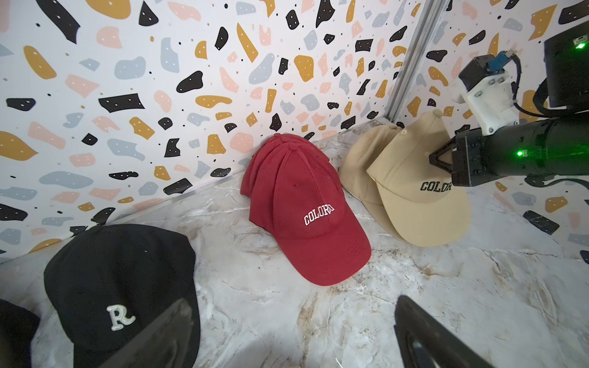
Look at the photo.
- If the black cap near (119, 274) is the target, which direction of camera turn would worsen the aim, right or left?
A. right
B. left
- A.
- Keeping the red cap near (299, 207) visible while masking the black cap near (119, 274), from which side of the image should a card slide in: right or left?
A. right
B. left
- B.
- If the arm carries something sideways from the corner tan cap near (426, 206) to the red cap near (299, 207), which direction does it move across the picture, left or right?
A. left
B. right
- A.
